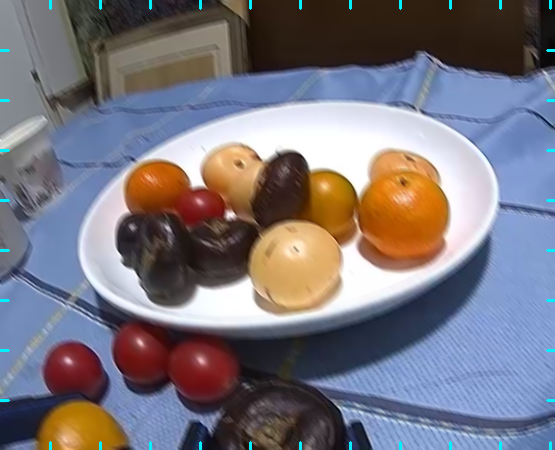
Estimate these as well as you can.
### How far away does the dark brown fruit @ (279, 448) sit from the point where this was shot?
9.9 cm.

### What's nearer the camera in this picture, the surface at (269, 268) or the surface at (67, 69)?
The surface at (269, 268).

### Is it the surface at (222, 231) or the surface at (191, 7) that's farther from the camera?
The surface at (191, 7).

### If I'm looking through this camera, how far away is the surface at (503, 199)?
26.0 cm.

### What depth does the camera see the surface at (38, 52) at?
129.2 cm.

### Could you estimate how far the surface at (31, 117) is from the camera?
132.2 cm.

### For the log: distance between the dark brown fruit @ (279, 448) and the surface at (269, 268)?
9.3 cm.

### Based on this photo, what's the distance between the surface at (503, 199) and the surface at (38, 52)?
159.7 cm.

